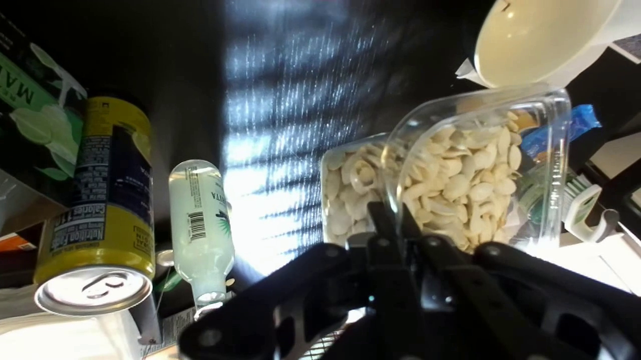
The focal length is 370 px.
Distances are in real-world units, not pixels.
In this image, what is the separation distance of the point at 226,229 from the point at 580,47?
1.114ft

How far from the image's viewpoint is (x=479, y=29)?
0.959 feet

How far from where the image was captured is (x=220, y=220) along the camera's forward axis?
12.36 inches

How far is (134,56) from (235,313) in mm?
237

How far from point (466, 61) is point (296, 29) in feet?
0.58

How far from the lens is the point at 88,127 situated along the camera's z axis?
0.813ft

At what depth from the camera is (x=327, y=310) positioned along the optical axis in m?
0.12

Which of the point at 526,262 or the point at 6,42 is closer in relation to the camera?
the point at 526,262

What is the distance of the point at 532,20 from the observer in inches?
12.61

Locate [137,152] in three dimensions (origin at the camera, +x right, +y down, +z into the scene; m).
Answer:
(-0.129, -0.021, 0.256)

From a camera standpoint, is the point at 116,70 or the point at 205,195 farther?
the point at 205,195

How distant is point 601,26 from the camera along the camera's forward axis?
1.011 feet

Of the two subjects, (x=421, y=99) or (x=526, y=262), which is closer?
(x=526, y=262)

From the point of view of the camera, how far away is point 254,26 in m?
0.27

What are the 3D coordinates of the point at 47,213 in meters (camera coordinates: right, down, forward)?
(-0.149, 0.017, 0.198)

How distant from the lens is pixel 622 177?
927mm

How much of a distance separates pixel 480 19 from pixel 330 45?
0.12 meters

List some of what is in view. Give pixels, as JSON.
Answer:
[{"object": "clear box", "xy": [555, 149]}]
